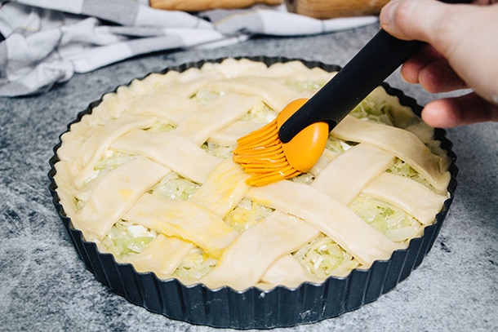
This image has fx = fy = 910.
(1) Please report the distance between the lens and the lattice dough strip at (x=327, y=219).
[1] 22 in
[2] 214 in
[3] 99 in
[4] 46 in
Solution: [1]
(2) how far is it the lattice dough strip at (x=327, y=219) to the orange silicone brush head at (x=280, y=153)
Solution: 2 in
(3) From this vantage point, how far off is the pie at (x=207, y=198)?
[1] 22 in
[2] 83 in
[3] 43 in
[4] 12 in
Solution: [1]
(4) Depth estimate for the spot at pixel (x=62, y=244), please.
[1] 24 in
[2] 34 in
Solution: [1]
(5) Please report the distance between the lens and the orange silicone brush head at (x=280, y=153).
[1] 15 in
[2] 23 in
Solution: [2]
